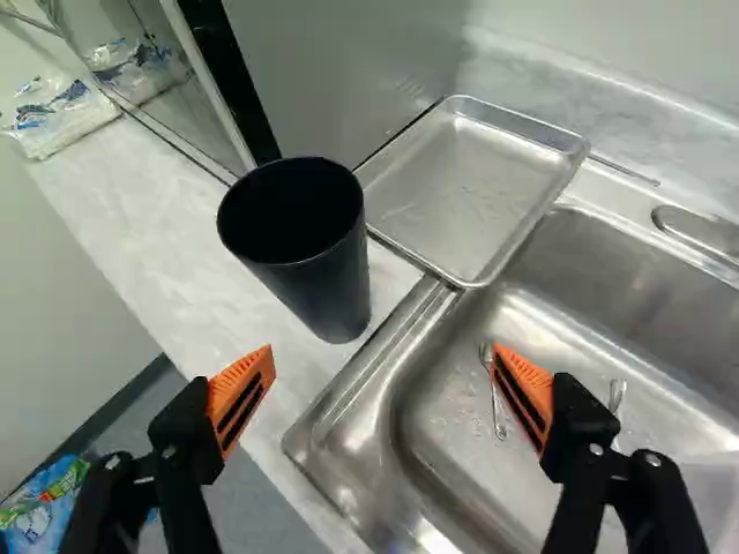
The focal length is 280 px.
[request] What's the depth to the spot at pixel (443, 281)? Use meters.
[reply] The spot at pixel (443, 281) sits about 0.302 meters away.
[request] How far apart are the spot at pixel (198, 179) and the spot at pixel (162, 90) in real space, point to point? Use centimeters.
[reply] Somewhere around 14.3 centimeters.
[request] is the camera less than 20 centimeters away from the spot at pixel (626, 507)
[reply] yes
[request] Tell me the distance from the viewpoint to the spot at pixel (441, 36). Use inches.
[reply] 13.2 inches.
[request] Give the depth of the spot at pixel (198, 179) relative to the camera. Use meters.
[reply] 0.392 meters or so.
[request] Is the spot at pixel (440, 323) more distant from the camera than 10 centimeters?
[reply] yes
